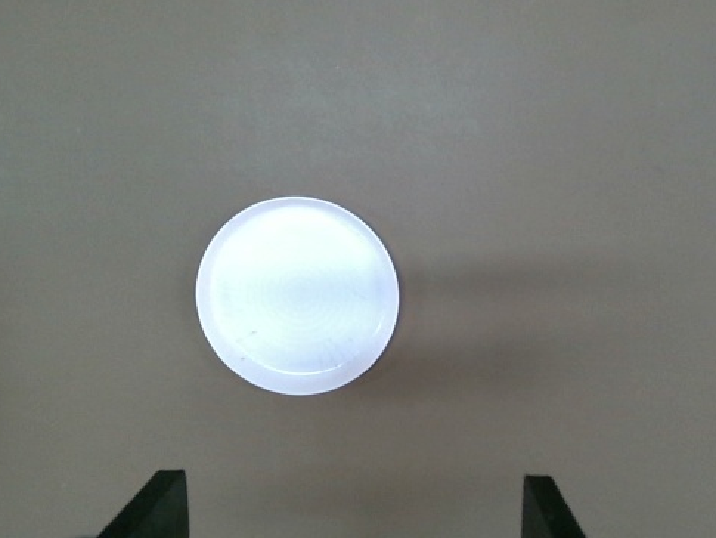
At what distance from the camera does the surface at (186, 467) appear? Round it. Use a full sentence.
Answer: The picture puts the surface at (186, 467) at a depth of 58 cm.
How far off is the surface at (611, 535) from whoever took this picture? Round it. Use a full sentence.
Answer: The distance between the lens and the surface at (611, 535) is 56 cm.
What depth does the camera see the surface at (529, 259) at? Round it. Use a full sentence.
Answer: The distance between the lens and the surface at (529, 259) is 53 cm.
Along the viewing direction, how far away is the surface at (473, 382)? Round it. Use a full sentence.
Answer: Measured from the camera, the surface at (473, 382) is 55 cm away.
